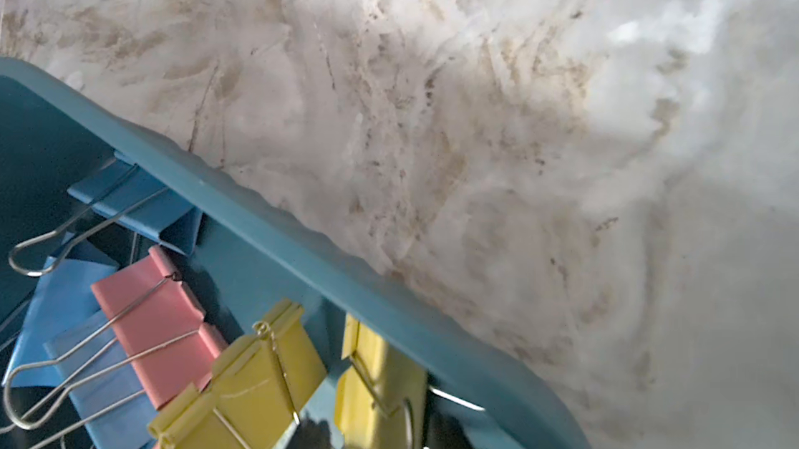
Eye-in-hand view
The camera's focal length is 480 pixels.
Input: After a vertical cut through the gripper's center, which piece, left or right, should I keep to get rid of the pink clip at (x=167, y=315)?
Output: Right
Input: Would the pink clip at (x=167, y=315) survive a crop that discards everything to the left of the gripper?
Output: No
Input: Treating the image as a 2D array with row 0 at the bottom, is the pink clip at (x=167, y=315) in a higher-numbered row than the yellow clip at (x=220, y=428)?
Output: Yes
Input: Pulling the yellow clip at (x=220, y=428) to centre it in the picture: is the leading edge its left or right side?
Output: Right
